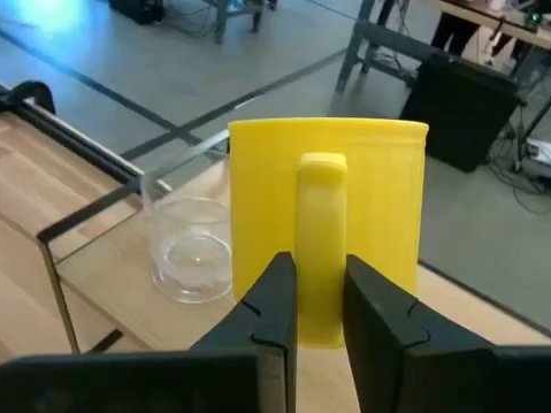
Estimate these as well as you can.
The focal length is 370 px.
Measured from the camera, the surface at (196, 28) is 3.64m away.
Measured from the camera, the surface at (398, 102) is 3.19m away.
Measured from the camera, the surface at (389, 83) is 3.47m away.
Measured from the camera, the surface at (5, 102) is 0.62m away.
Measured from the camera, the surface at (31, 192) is 0.51m away.
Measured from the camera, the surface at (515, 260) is 2.01m away.
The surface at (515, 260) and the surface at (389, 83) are 2.08m apart.
